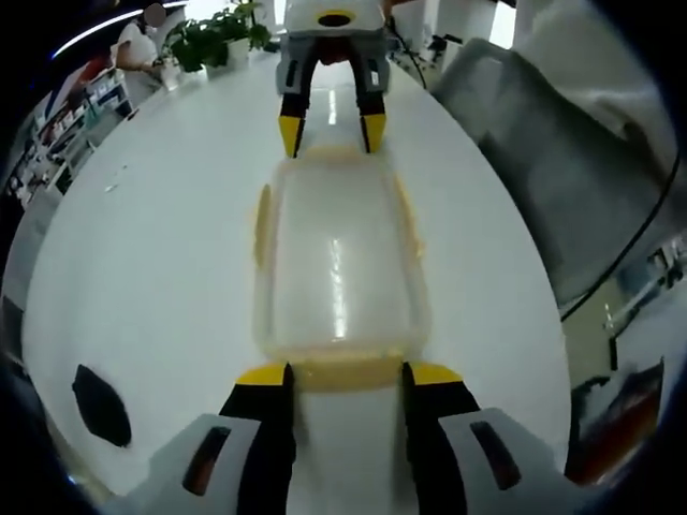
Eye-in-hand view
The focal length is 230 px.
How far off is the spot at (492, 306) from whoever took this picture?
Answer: Approx. 14.6cm
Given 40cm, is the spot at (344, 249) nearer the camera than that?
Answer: Yes
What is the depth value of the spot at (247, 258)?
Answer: Approx. 16.0cm
